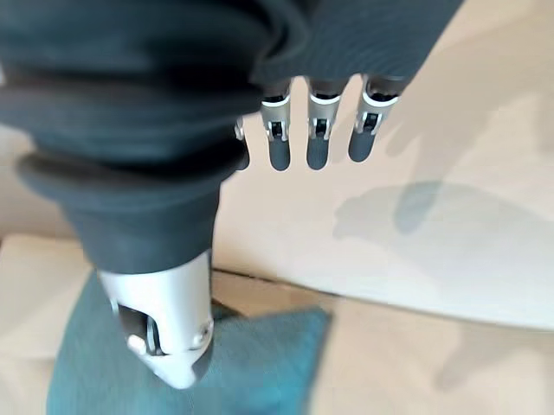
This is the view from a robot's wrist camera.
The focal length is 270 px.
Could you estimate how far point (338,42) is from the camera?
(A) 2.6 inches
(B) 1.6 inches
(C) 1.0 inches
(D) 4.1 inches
A

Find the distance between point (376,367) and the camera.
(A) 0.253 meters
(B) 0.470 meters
A

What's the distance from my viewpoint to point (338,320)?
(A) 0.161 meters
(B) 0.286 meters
B

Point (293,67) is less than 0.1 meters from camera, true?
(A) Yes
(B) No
A

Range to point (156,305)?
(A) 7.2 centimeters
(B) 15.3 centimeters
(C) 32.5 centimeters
A

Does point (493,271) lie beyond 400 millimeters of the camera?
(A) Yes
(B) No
B

